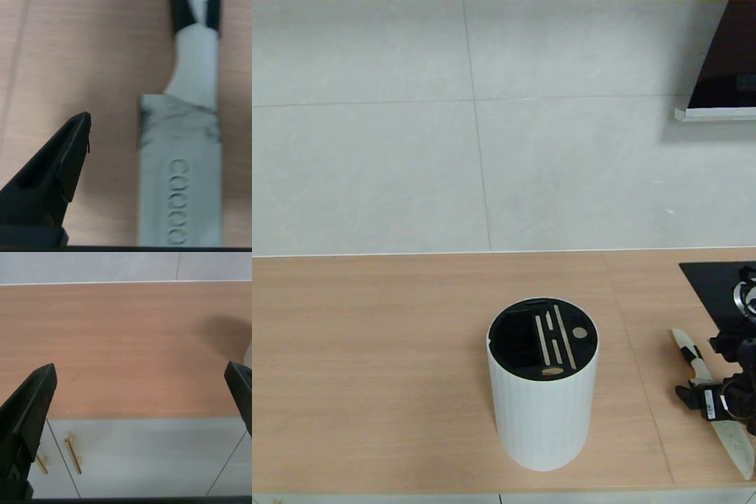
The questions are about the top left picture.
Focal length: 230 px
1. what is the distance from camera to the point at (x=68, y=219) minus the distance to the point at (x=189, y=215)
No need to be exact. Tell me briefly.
23 mm behind.
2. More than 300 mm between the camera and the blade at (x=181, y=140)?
Nope.
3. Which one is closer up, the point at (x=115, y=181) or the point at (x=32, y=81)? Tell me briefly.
the point at (x=115, y=181)
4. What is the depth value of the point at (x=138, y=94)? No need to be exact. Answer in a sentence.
It's about 141 mm away.
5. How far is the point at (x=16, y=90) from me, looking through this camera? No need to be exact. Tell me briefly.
Roughly 155 mm.
